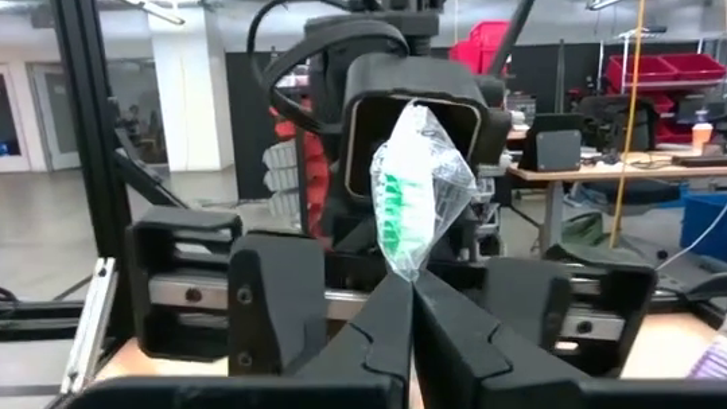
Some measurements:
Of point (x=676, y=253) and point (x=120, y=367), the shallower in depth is point (x=120, y=367).
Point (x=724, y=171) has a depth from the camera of 78.7 inches.
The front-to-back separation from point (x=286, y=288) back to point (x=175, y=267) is 1.0 inches.
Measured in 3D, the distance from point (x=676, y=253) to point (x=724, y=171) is 37.0 inches.
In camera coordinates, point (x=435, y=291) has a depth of 3.5 inches.
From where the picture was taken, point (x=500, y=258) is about 5.6 inches away.
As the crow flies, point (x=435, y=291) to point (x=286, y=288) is 2.3 inches.
